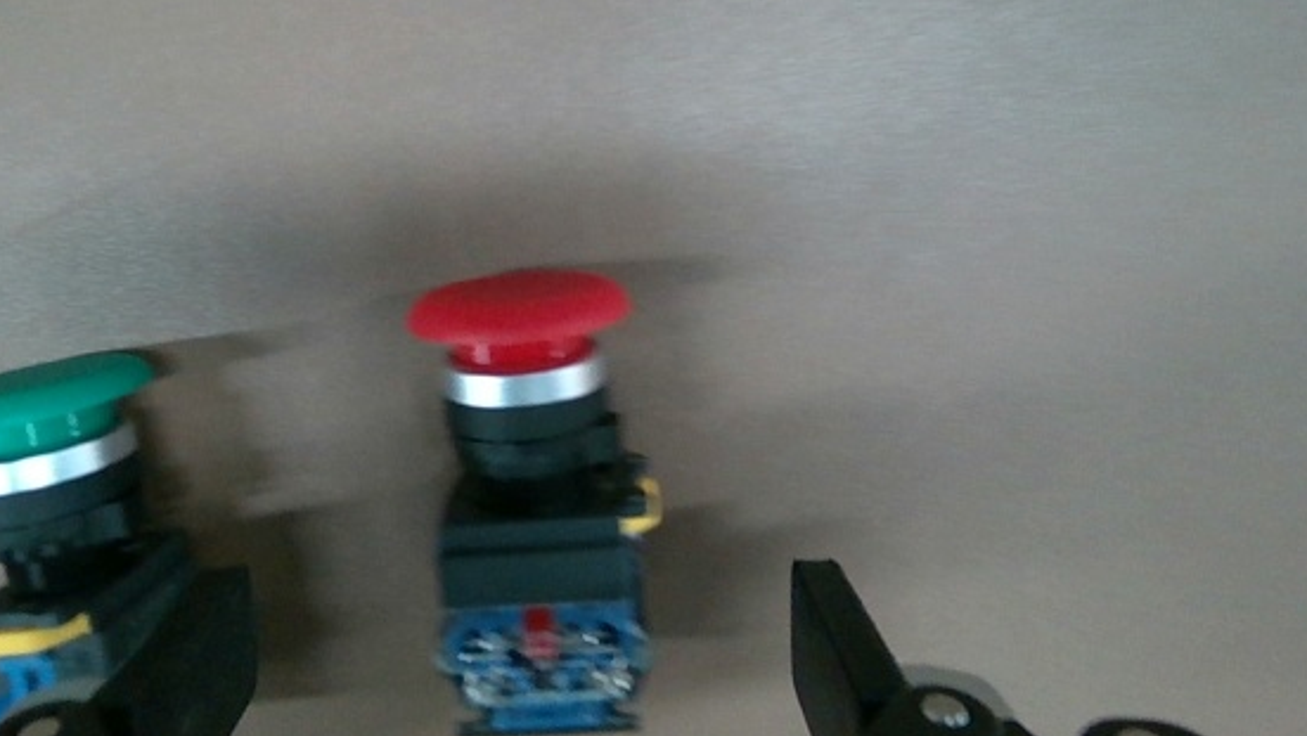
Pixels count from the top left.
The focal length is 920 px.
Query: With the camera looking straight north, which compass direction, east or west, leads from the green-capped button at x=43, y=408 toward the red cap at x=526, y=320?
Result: east
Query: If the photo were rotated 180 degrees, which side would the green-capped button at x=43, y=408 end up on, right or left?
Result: right
